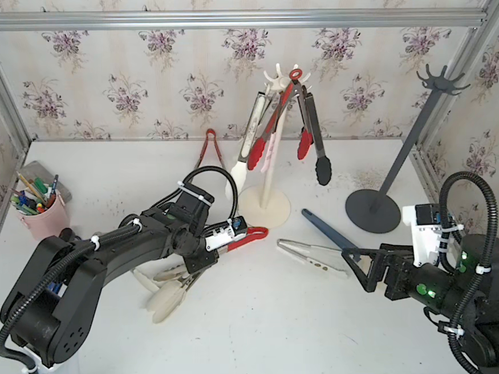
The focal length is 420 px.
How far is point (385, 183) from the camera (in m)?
0.998
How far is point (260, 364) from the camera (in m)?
0.835
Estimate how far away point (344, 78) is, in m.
1.131
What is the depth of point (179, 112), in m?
1.202
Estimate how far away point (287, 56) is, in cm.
109.2
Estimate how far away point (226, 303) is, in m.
0.919
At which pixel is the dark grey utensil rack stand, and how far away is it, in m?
(363, 207), 1.104 m
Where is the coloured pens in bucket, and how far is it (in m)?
(35, 196), 0.978 m
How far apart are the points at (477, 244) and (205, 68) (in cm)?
77.6
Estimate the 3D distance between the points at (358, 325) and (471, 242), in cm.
42.3
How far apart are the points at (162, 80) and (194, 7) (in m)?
0.221
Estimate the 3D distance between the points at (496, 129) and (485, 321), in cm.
65.3
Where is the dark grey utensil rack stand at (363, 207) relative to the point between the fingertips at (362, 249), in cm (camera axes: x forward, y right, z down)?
40.2, 14.6, -4.4
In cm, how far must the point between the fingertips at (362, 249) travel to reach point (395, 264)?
10.2
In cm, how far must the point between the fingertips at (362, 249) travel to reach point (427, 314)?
13.9
